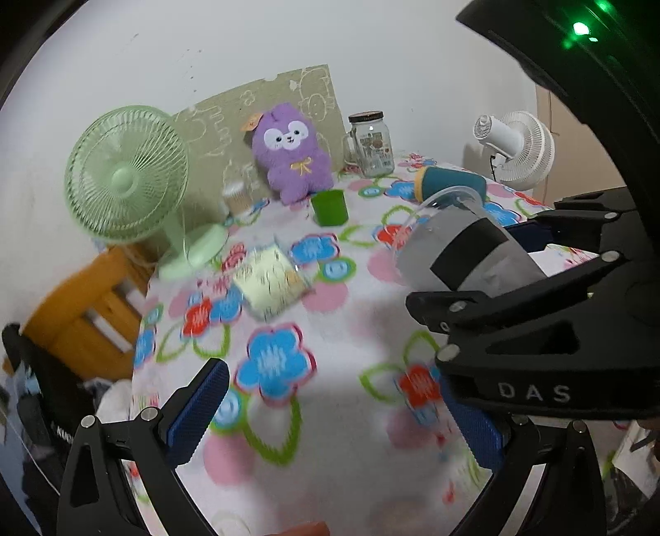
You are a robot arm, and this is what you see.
Estimate the real-world distance between the point at (180, 206) and the point at (237, 122). Reply in plain English.
The point at (237, 122) lies at a distance from the point at (180, 206) of about 22.9 cm.
Estimate the real-world distance between the point at (267, 325) and the point at (500, 201). Reply in plain English.
The point at (500, 201) lies at a distance from the point at (267, 325) of about 41.1 cm.
Estimate the real-world distance between the point at (374, 412) and the point at (389, 469). Reply in plain English.
The point at (389, 469) lies at a distance from the point at (374, 412) of about 5.0 cm.
Does the point at (500, 201) fall at a range of less than 80 cm from the camera? True or false?
true
